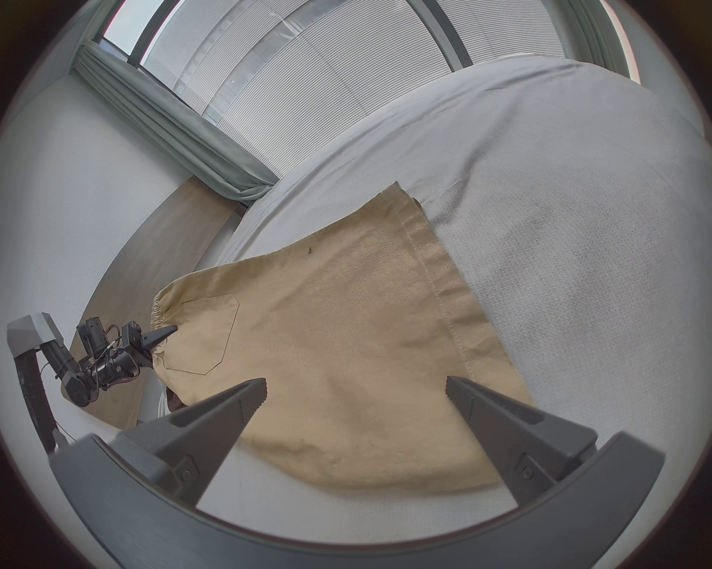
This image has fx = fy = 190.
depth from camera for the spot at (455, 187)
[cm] 17.0 cm
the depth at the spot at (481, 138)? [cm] 18.4 cm
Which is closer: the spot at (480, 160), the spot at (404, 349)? The spot at (404, 349)
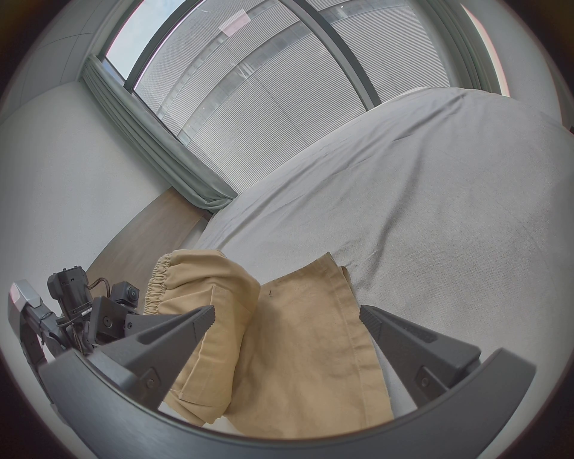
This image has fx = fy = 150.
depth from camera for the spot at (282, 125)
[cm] 101.7 cm
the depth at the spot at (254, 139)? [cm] 108.9 cm
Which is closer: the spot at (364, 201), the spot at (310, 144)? The spot at (364, 201)
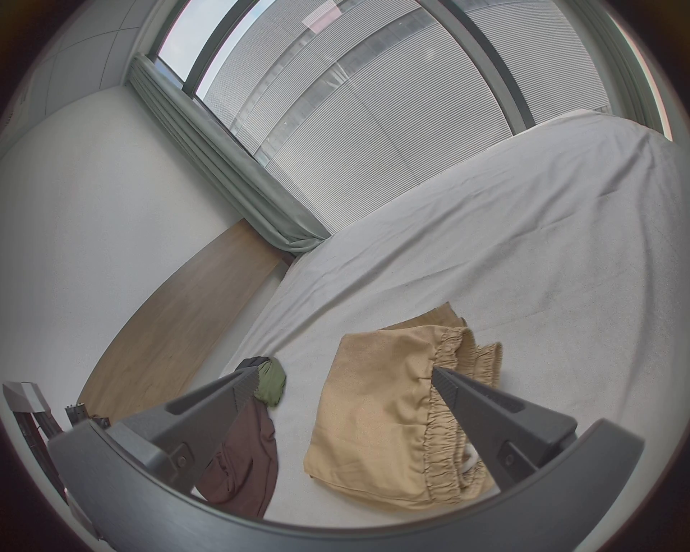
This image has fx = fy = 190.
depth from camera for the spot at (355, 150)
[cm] 90.8 cm
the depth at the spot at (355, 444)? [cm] 17.0 cm
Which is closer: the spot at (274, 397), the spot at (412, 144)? The spot at (274, 397)
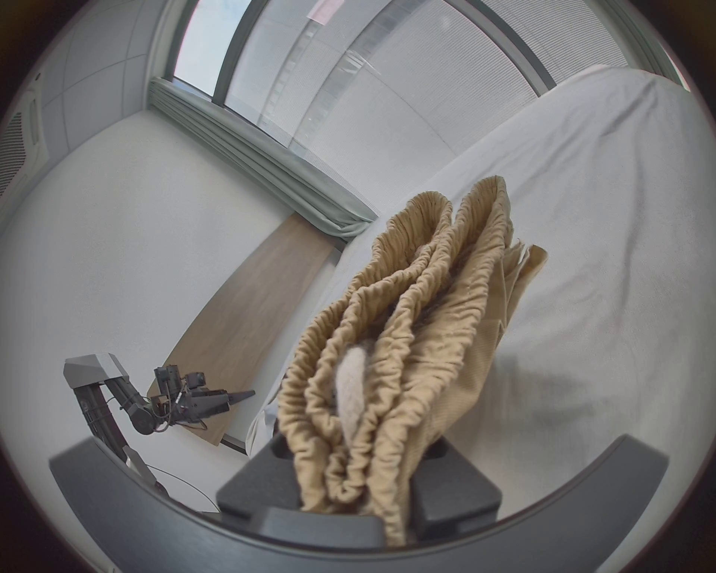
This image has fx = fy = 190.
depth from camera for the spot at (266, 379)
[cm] 87.3 cm
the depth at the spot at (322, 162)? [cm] 120.0 cm
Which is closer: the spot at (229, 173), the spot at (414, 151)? The spot at (414, 151)
